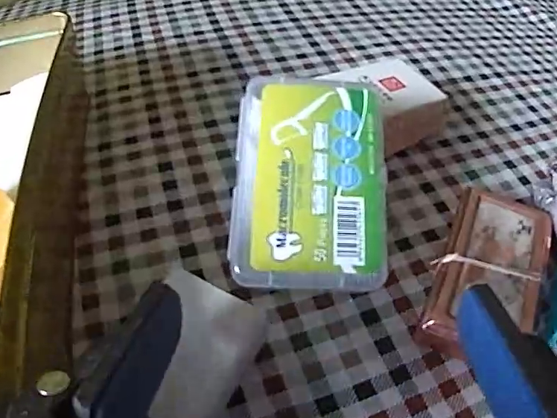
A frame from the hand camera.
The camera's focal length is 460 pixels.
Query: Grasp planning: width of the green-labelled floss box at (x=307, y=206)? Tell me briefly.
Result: Maybe 0.051 m.
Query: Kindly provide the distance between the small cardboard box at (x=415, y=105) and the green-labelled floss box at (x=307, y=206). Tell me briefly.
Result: Close to 0.088 m.
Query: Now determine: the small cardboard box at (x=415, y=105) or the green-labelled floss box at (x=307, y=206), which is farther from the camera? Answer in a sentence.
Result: The small cardboard box is the more distant one.
